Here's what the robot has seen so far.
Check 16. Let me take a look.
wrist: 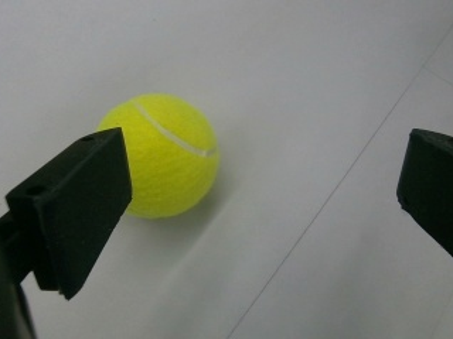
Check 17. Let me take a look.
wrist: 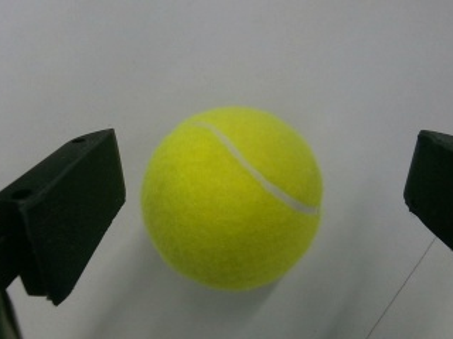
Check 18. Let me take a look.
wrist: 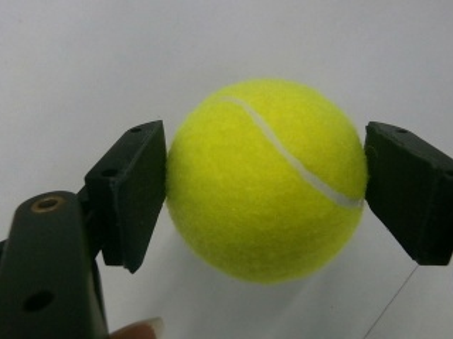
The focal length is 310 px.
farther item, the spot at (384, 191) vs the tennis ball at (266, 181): The spot at (384, 191).
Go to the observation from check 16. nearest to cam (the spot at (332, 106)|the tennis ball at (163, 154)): The tennis ball at (163, 154).
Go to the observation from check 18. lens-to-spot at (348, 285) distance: 0.153 m.
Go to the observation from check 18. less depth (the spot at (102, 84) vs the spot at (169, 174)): The spot at (169, 174).
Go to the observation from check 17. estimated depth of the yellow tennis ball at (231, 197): 0.088 m.
